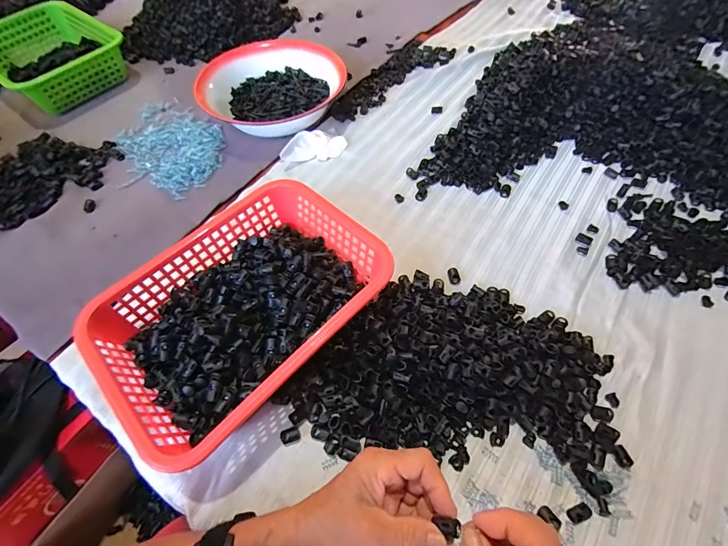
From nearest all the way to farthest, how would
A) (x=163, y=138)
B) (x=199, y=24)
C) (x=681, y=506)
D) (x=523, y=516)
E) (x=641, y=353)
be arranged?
1. (x=523, y=516)
2. (x=681, y=506)
3. (x=641, y=353)
4. (x=163, y=138)
5. (x=199, y=24)

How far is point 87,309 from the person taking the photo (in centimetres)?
38.2

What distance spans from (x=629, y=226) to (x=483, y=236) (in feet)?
0.66

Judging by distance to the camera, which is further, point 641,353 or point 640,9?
point 640,9

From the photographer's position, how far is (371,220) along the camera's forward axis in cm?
53.1

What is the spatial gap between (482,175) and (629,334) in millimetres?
289

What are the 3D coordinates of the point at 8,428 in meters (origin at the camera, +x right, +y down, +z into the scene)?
(-0.557, 0.244, 0.574)

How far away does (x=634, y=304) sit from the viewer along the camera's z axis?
1.494ft

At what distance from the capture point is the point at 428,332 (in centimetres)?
40.6

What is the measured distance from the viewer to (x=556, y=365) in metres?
0.39

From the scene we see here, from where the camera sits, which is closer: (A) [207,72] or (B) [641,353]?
(B) [641,353]

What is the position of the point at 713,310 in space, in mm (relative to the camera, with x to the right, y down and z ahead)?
(422, 46, 446)

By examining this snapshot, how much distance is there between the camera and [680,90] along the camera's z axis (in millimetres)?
560

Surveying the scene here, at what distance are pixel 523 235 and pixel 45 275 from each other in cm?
65.2

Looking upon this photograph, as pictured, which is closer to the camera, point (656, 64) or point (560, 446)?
point (560, 446)

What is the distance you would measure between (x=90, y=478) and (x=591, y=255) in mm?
899

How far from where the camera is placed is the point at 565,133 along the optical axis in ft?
1.99

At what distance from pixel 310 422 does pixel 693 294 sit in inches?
19.20

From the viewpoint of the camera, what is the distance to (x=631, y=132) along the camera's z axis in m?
0.58

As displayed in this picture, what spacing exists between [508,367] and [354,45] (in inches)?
28.41

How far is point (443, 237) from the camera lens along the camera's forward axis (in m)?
0.52

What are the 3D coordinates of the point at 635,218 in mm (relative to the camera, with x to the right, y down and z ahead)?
(382, -77, 519)

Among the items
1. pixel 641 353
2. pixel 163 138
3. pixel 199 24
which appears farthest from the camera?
pixel 199 24
